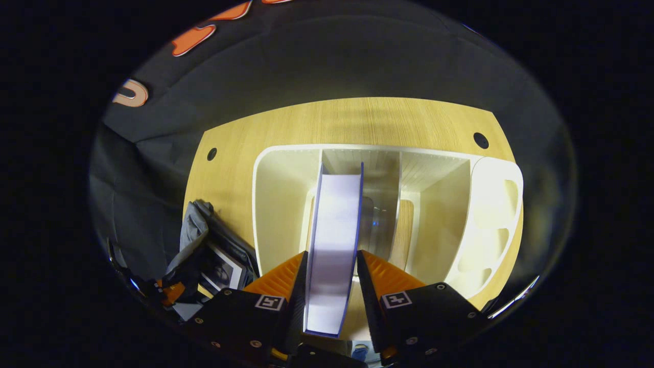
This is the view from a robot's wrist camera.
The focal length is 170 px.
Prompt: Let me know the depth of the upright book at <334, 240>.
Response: Estimated at 0.139 m.

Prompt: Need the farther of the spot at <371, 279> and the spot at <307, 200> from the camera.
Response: Looks like the spot at <307, 200>.

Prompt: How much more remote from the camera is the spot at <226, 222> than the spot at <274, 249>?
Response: I'd say 0.162 m.

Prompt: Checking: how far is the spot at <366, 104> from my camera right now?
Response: I'd estimate 0.359 m.

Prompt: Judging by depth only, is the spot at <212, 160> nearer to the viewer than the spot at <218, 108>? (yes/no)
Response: No

